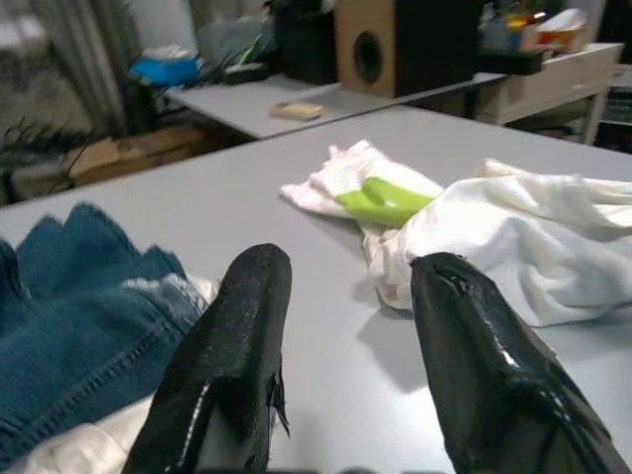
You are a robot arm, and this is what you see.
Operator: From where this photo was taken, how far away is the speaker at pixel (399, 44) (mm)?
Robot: 848mm.
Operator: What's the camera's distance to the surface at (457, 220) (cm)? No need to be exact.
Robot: 30cm.
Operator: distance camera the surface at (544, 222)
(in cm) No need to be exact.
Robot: 30cm.
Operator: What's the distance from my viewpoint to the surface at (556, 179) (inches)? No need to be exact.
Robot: 12in.
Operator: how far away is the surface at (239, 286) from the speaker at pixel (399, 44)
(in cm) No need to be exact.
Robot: 89cm.
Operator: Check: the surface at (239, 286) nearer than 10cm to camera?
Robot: Yes.
